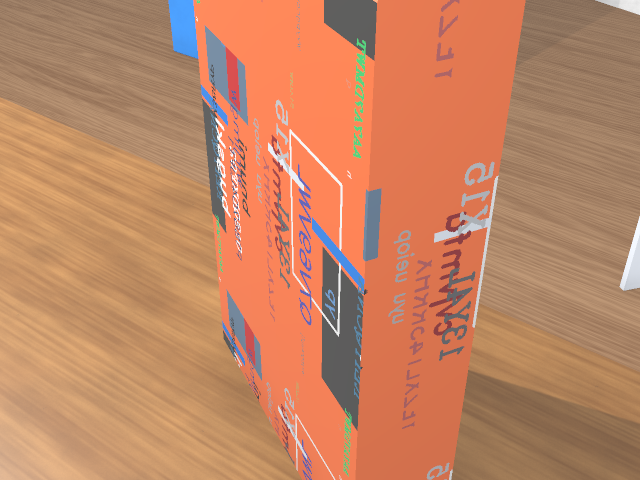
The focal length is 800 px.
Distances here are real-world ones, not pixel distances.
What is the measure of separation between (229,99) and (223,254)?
120 mm

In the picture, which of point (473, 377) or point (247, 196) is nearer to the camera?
point (247, 196)

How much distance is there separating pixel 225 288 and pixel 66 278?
0.161 m

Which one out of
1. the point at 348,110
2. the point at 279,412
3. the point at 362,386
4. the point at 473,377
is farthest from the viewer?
the point at 473,377

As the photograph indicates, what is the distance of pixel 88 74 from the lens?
8.203ft

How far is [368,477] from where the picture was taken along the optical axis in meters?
0.370

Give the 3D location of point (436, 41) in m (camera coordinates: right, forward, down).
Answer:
(0.037, 0.254, -0.063)

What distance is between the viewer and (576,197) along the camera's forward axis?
1935 millimetres

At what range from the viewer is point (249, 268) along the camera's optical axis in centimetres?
44.0

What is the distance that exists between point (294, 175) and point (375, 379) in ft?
0.301

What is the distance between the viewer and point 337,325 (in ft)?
1.105

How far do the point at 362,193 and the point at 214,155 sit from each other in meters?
0.185

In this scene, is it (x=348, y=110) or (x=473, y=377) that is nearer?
(x=348, y=110)

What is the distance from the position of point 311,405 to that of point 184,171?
1682 mm

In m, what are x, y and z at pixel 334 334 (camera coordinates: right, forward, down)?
(0.006, 0.343, 0.040)

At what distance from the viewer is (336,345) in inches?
13.54

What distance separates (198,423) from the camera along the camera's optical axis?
1.592 ft

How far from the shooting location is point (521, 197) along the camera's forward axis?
1.934 m

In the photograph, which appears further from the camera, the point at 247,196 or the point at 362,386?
the point at 247,196

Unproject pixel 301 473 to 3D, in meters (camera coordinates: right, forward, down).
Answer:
(-0.010, 0.449, 0.131)

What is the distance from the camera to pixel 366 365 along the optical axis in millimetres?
326

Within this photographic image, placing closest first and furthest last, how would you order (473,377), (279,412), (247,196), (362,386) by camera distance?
(362,386), (247,196), (279,412), (473,377)

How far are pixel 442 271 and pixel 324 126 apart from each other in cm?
7.4
